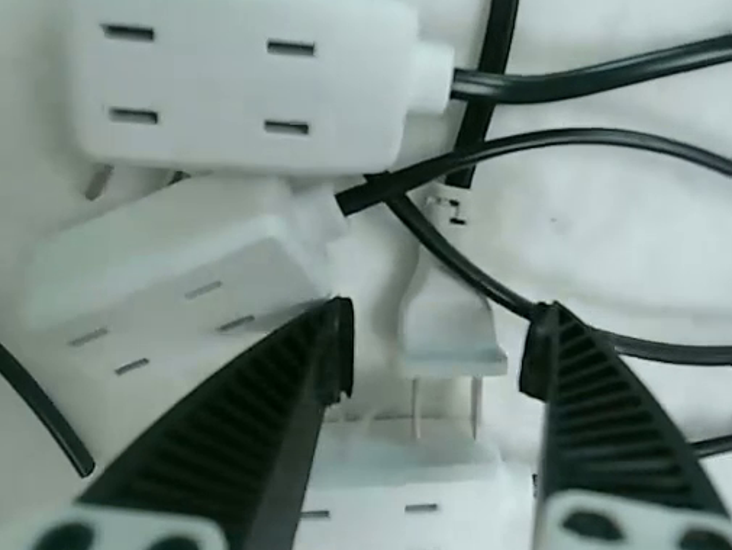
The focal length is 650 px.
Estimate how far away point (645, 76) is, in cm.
12.0
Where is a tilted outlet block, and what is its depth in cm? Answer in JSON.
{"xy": [181, 264], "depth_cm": 10.7}
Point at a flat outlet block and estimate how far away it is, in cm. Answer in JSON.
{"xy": [245, 67], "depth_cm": 9.4}
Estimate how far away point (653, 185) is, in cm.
13.1
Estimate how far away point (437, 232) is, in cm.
12.6
